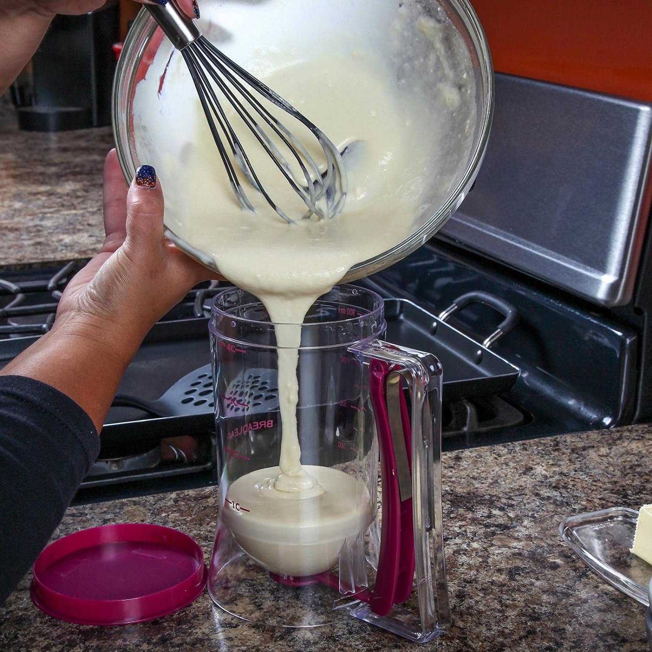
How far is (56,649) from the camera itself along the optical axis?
0.55 m

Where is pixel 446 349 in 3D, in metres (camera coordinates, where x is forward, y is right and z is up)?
(1.07, 0.15, -0.03)

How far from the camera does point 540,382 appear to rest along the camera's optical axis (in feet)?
3.33

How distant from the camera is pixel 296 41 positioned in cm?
62

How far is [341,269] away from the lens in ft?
1.97

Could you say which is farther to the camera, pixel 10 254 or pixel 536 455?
pixel 10 254

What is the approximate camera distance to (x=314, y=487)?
0.59 metres

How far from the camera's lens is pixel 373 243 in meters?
0.62

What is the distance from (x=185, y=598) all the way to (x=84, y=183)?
149 centimetres

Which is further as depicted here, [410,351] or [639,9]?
[639,9]

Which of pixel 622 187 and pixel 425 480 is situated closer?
pixel 425 480

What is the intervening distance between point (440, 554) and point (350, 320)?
17cm

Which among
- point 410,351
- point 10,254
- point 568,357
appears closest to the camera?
point 410,351

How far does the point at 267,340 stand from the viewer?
58 cm

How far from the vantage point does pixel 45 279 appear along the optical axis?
139 centimetres

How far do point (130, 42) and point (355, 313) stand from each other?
250 mm

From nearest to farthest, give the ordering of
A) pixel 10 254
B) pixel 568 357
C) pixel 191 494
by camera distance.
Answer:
pixel 191 494 < pixel 568 357 < pixel 10 254

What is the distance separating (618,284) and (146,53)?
53 centimetres

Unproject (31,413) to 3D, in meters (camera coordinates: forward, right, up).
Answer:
(0.52, -0.18, -0.05)

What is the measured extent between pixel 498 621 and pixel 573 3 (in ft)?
2.21

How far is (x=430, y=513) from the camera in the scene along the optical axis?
1.83 feet

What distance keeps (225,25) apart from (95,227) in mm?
1023

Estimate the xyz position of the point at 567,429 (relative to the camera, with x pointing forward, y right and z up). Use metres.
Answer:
(0.93, 0.26, -0.11)
